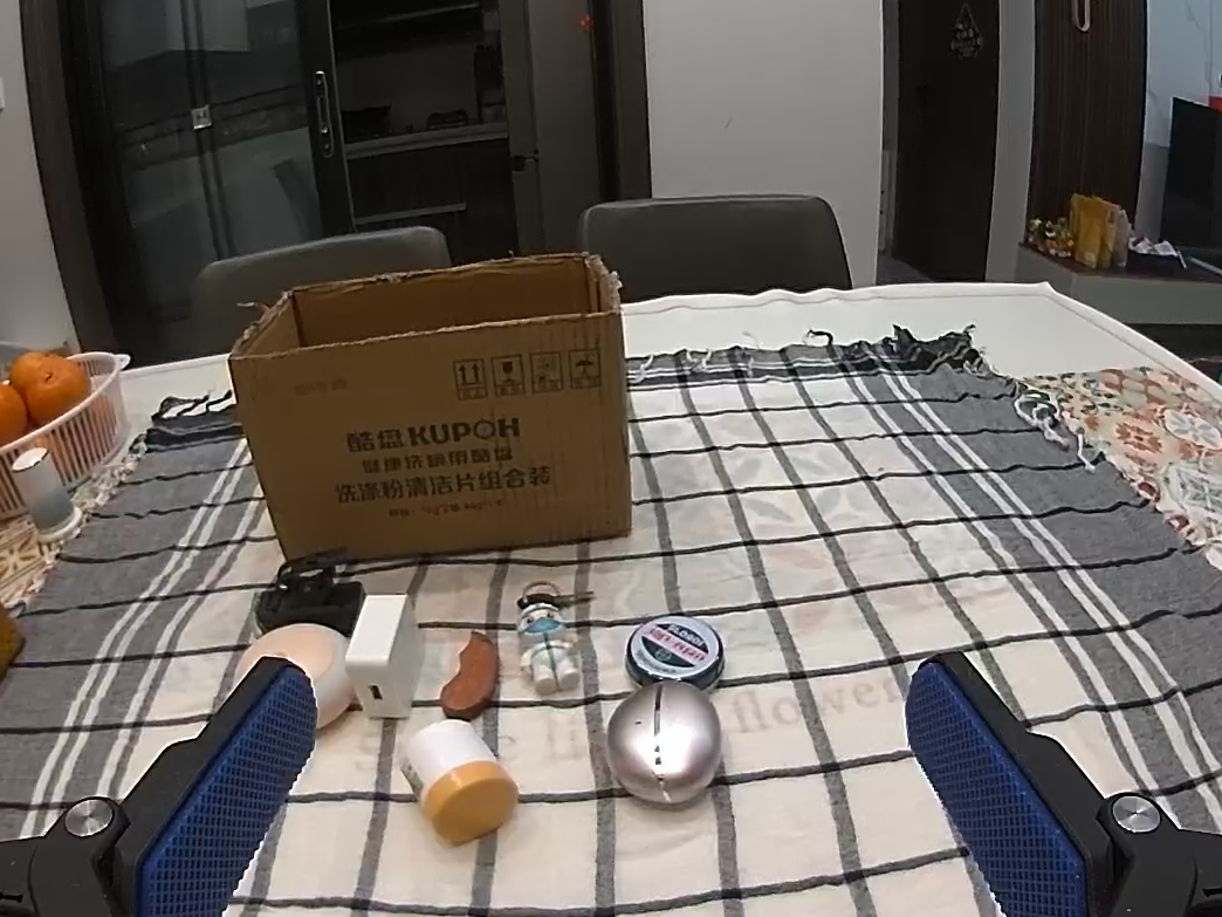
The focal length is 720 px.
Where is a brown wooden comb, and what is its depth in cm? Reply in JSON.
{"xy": [469, 671], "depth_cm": 35.7}
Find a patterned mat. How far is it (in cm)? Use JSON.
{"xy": [1182, 443], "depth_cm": 52.3}
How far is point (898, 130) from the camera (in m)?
3.488
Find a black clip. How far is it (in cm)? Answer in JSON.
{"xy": [309, 597], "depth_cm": 38.7}
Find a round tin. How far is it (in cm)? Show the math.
Pixel: (677, 654)
Endpoints: (625, 648), (725, 655)
Size in pixels = √((725 - 625)² + (655 - 648)²) = 100 px
Physical size ≈ 5.1 cm
Distance from the camera = focal length × physical size / size in pixels = 720 × 5.1 / 100 = 36.7 cm
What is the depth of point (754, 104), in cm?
153.7
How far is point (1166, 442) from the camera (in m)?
0.528
